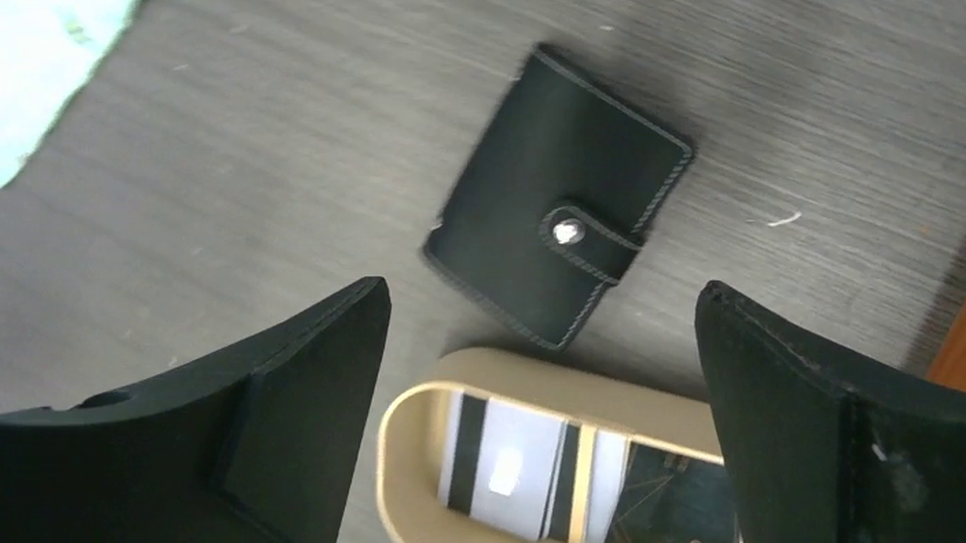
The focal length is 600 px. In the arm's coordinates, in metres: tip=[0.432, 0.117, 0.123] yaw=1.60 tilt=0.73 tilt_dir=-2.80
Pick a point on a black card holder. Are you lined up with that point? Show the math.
Black card holder: at (579, 164)
Where the gripper would land if lowered vertically: (598, 229)
Offset right in the picture ≈ -0.009 m
Offset up in the picture ≈ 0.024 m
Picture right, in the arm's axes = (cos(yaw), sin(yaw)) = (cos(1.60), sin(1.60)) = (-0.029, 1.000)
Picture up, in the arm's axes = (-sin(yaw), cos(yaw)) = (-1.000, -0.029)
Move = offset right * picture right + offset up * picture up = -0.009 * (-0.029, 1.000) + 0.024 * (-1.000, -0.029) = (-0.024, -0.010) m
New position = tip + move = (0.432, 0.117) + (-0.024, -0.010) = (0.408, 0.107) m
Length of the move = sqrt((-0.024)^2 + (-0.010)^2) = 0.026 m
Lined up (within 0.02 m)? 0.026 >= 0.02, so no
